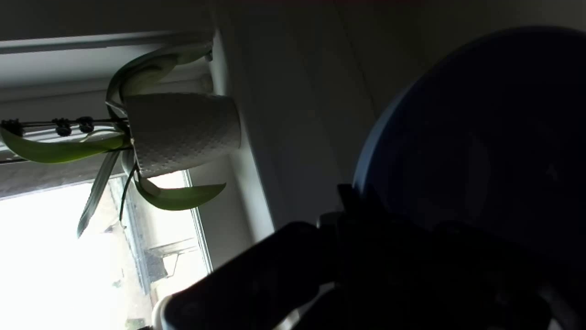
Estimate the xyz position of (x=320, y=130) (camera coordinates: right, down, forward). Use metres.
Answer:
(0.029, -0.041, 0.375)

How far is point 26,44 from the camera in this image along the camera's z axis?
0.992ft

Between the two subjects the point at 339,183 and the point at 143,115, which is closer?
the point at 143,115

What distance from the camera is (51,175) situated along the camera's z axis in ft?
1.292

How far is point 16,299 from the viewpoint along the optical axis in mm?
403

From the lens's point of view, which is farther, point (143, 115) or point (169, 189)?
point (169, 189)

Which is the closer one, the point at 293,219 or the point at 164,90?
the point at 293,219

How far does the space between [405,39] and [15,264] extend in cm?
57.0

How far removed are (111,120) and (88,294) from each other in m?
0.248

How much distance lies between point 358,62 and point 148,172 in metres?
0.279

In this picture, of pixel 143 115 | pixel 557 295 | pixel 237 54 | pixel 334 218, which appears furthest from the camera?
pixel 237 54

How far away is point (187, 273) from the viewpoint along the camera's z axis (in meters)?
0.450

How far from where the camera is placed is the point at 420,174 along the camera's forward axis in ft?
0.591

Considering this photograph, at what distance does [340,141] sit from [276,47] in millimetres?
131

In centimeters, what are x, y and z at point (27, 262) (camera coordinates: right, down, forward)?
(-32.8, 11.6, 41.1)

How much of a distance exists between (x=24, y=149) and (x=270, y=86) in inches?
8.92

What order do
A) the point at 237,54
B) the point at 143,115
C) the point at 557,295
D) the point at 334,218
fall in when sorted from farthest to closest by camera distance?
the point at 237,54 → the point at 143,115 → the point at 334,218 → the point at 557,295

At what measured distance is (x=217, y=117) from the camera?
1.125ft

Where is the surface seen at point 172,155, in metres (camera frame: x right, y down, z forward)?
(-0.118, -0.012, 0.324)

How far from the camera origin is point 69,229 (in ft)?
1.387

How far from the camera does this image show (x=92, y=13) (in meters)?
0.329

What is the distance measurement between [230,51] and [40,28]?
0.171 meters

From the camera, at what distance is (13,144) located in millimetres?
263
